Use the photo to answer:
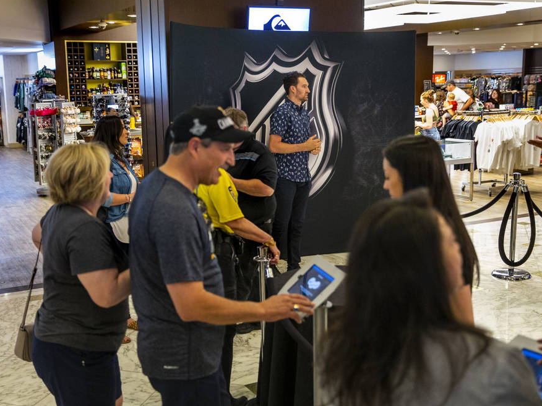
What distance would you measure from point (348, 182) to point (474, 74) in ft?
73.7

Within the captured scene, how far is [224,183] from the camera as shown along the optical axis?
302 centimetres

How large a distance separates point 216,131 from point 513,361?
0.97 m

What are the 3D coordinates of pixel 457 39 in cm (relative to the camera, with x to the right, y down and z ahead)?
(546, -479, 1784)

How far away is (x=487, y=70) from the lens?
2516 centimetres

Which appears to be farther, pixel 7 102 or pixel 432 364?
pixel 7 102

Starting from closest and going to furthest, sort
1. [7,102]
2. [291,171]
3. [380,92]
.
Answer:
[291,171] → [380,92] → [7,102]

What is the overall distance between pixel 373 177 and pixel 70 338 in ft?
14.5

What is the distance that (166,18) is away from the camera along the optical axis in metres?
5.20

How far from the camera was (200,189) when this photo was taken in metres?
3.06

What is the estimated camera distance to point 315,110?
18.5ft

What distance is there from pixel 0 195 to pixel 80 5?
3.83 m

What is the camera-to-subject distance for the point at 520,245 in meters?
6.29

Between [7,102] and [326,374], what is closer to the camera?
[326,374]

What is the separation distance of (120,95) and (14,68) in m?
13.2

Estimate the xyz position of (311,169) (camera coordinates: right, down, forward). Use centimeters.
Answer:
(38, -32, 571)

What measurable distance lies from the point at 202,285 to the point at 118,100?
650 cm

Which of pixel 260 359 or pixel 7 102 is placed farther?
pixel 7 102

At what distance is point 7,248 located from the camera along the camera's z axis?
649cm

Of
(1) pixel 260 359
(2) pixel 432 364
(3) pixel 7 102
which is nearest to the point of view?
(2) pixel 432 364

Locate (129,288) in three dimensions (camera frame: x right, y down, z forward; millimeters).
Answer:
(-444, 267, 1869)

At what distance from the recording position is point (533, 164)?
947cm

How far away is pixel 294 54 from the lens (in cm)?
550
